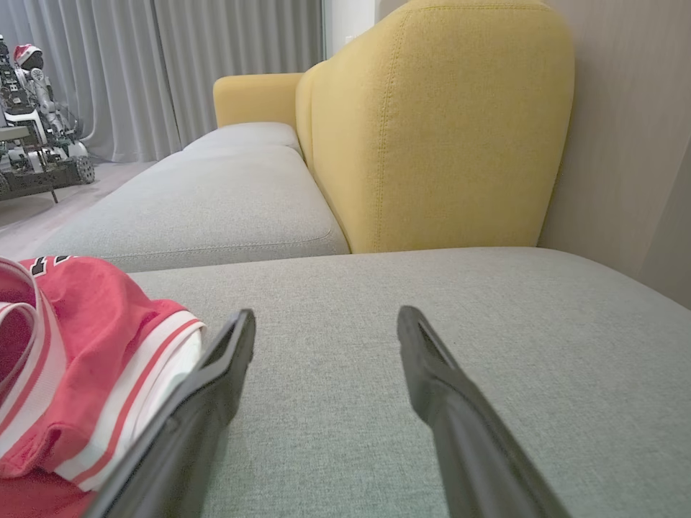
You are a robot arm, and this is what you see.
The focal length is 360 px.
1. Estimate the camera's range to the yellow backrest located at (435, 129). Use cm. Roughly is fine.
around 46 cm
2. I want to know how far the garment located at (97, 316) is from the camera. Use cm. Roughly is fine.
around 17 cm
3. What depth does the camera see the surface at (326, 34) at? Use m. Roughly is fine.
around 2.76 m
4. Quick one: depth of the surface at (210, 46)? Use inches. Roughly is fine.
around 116 in
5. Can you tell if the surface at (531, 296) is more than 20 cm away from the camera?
yep
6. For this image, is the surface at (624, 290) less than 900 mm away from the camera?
yep
